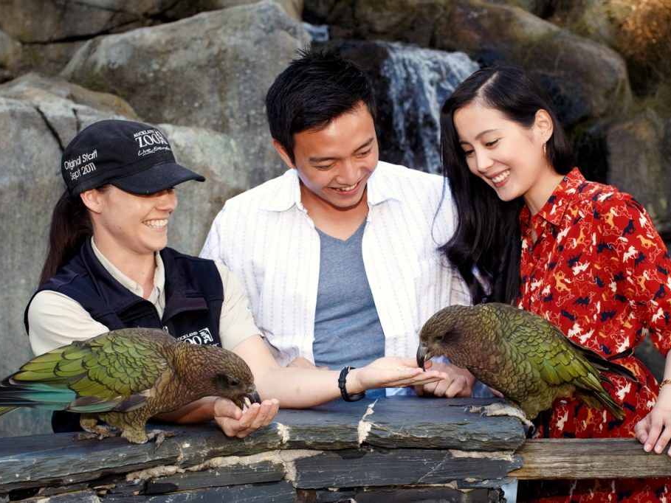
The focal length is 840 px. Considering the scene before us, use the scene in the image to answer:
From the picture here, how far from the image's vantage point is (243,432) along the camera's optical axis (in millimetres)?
2844

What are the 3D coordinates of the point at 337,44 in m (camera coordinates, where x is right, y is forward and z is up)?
(0.02, 8.92, 2.19)

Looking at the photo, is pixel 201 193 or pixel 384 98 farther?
pixel 384 98

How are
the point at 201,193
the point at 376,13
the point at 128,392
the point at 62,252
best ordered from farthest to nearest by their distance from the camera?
the point at 376,13, the point at 201,193, the point at 62,252, the point at 128,392

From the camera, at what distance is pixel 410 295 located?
380cm

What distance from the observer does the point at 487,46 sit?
31.8 ft

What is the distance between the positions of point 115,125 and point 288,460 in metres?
1.38

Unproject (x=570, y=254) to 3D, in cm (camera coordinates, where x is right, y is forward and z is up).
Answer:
(91, 325, -1)

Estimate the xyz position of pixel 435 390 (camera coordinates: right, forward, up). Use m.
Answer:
(0.43, 3.58, -0.59)

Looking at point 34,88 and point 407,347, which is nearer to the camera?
point 407,347

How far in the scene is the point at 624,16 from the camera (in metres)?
9.81

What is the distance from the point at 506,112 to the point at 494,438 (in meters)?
1.31

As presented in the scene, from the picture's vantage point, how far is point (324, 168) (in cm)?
356

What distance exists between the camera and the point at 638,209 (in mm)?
3128

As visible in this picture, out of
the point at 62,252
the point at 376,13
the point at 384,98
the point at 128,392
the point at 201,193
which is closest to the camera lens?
the point at 128,392

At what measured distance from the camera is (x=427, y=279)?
153 inches

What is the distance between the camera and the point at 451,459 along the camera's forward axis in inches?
118

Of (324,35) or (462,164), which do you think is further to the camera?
(324,35)

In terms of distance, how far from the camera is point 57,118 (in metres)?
5.71

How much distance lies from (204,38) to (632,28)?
17.1 feet

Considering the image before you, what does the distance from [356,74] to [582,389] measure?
162 cm

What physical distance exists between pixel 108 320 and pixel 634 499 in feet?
6.93

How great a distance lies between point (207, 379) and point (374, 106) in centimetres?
154
